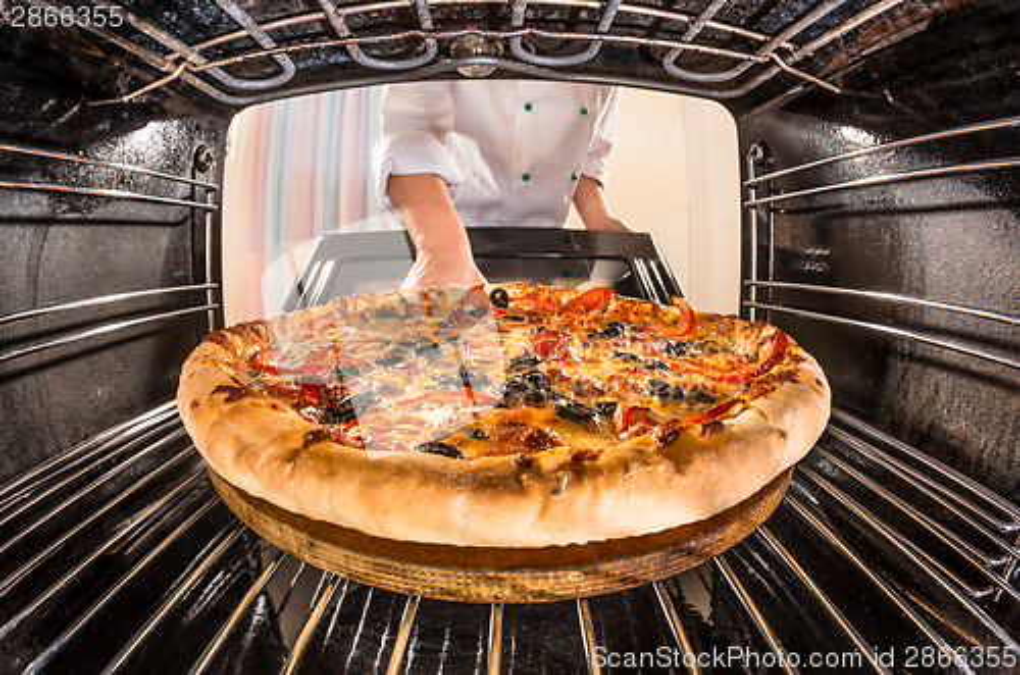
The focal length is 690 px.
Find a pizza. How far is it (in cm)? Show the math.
Pixel: (502, 412)
Opposite edges: (178, 406), (827, 412)
Span in the image = √((827 − 178)² + (412 − 406)²) = 649 px
True span ≈ 36.1 cm
Depth = focal length × true span ÷ span in the image = 690 × 36.1 ÷ 649 = 38.4 cm
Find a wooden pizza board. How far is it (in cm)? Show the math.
Pixel: (504, 563)
Opposite edges: (223, 498), (761, 523)
Span in the image = √((761 − 223)² + (523 − 498)²) = 539 px
True span ≈ 23.7 cm
Depth = focal length × true span ÷ span in the image = 690 × 23.7 ÷ 539 = 30.3 cm
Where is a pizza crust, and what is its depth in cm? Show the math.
Pixel: (496, 480)
Opposite edges: (209, 461), (802, 455)
Span in the image = √((802 − 209)² + (461 − 455)²) = 593 px
True span ≈ 26.4 cm
Depth = focal length × true span ÷ span in the image = 690 × 26.4 ÷ 593 = 30.7 cm
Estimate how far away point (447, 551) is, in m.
0.304
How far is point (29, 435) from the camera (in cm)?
37.8
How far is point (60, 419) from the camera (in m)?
0.397
